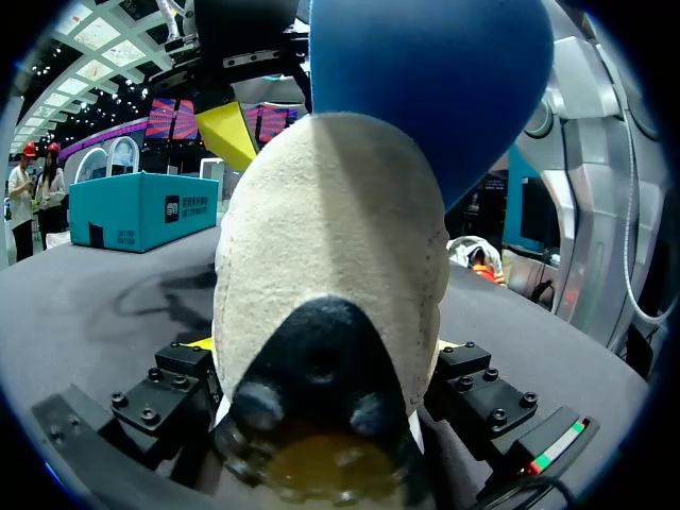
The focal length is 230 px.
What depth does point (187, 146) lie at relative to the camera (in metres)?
4.901

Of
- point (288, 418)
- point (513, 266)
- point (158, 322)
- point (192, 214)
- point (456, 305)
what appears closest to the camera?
point (288, 418)

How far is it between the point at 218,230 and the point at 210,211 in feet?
0.204

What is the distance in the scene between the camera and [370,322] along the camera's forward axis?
47mm

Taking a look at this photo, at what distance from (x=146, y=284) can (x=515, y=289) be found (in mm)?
1355

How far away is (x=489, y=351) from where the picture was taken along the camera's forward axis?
0.138m

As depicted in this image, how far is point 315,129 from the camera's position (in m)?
0.052

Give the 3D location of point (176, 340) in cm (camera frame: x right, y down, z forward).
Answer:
(-11.0, 6.1, 12.2)

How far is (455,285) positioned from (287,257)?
314mm

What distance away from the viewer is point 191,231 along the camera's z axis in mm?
472

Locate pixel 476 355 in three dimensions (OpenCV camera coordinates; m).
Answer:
(0.055, 0.038, 0.066)

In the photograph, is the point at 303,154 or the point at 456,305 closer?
the point at 303,154

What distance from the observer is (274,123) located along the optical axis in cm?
522.4

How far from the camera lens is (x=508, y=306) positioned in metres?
0.223

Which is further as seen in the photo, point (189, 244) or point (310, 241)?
point (189, 244)

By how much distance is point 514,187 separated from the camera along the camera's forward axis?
5.712ft

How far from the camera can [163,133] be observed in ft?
14.073

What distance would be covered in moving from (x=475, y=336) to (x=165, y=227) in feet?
1.683

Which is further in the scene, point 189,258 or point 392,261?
point 189,258

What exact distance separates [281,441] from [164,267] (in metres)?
0.309

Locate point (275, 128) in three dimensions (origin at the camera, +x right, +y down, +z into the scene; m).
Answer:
(-1.544, -3.423, 5.274)

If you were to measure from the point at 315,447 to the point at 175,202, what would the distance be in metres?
0.497

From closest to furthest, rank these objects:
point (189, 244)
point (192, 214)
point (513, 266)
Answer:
point (189, 244)
point (192, 214)
point (513, 266)
